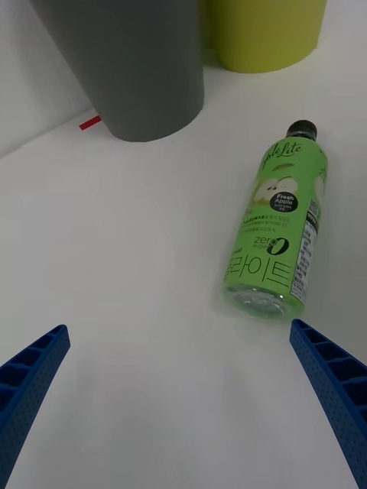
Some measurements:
Input: Judging by the image, how wide do you think the label is (centimetres)? Round it. Don't use digits.
Output: Six centimetres.
Input: Estimate the camera's range to the label. In centimetres, please. Round it. Don't use digits.
Output: Twenty-three centimetres.
